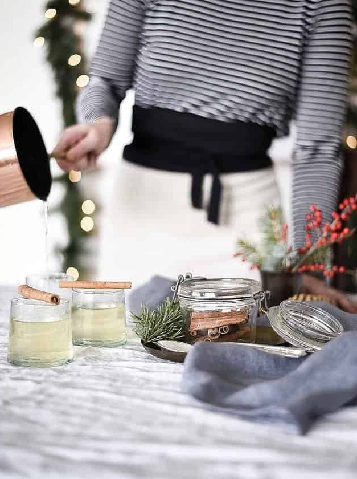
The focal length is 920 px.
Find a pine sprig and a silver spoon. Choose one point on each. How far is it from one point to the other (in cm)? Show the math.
Pine sprig: at (159, 322), depth ≈ 116.8 cm
Silver spoon: at (262, 346), depth ≈ 109.6 cm
Difference in the image plane ≈ 12.6 cm
Depth difference = 116.8 − 109.6 = 7.2 cm
Distance = √(difference in the image plane² + depth difference²) = √(12.6² + 7.2²) = 14.5 cm
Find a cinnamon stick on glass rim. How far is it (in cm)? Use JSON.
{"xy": [96, 284], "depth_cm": 117.5}
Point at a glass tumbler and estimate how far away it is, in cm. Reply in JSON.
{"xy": [39, 333], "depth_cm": 109.0}
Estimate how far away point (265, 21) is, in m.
1.75
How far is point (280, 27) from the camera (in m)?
1.75
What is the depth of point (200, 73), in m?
1.76
